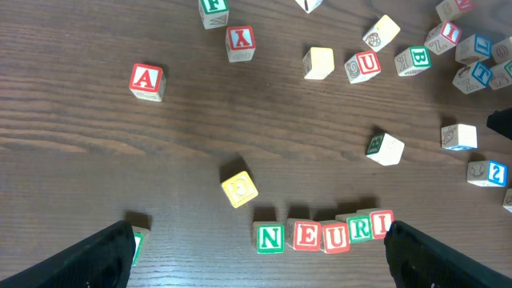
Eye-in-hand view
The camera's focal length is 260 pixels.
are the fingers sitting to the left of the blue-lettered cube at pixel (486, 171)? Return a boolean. True
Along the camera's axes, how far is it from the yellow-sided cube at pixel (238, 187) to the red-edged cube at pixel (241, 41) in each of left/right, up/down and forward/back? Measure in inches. 0.0 to the right, 6.6 up, 1.1 forward
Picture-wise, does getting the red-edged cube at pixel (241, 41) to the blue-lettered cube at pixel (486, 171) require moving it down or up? down
